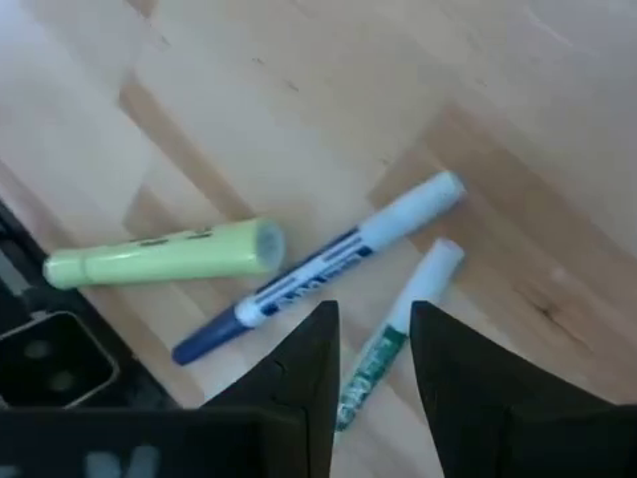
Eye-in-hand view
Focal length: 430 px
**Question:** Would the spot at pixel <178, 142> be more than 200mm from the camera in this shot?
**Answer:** no

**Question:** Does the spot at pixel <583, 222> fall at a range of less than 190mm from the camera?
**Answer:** yes

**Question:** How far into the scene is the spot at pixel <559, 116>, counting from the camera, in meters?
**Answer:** 0.101m

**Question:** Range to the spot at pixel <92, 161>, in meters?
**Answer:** 0.185m

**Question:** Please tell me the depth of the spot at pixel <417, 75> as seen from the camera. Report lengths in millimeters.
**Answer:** 114mm

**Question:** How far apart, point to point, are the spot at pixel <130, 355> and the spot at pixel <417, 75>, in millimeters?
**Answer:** 178mm

